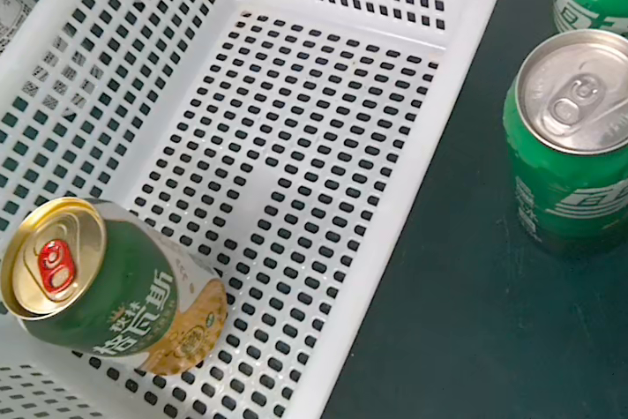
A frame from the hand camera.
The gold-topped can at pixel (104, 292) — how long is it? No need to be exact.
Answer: 12 cm
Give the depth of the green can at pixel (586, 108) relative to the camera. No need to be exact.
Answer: 25 cm
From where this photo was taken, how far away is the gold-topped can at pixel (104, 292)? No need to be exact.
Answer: 27 cm
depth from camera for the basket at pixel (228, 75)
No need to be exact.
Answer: 45 cm
